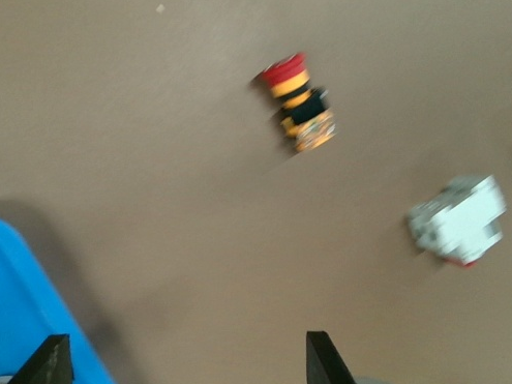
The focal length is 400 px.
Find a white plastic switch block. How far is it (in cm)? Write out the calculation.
Position in the image: (455, 226)
Edges: (442, 193), (485, 253)
Size in the image = √((485 - 442)² + (253 - 193)²) = 74 px
Actual size ≈ 7.1 cm
Depth = focal length × actual size / size in the image = 400 × 7.1 / 74 = 38.4 cm
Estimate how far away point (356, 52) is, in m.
0.376
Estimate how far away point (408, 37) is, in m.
0.389
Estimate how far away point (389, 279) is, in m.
0.413
